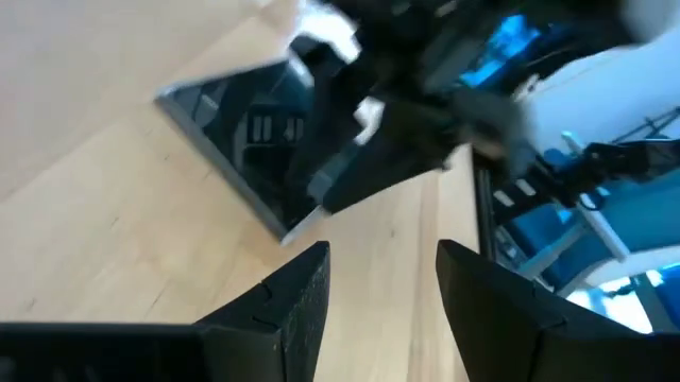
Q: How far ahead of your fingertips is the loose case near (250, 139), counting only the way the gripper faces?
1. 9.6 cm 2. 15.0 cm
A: 2. 15.0 cm
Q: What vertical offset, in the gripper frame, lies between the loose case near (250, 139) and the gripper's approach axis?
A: up 0.8 cm
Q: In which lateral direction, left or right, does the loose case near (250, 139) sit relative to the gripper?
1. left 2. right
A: 1. left
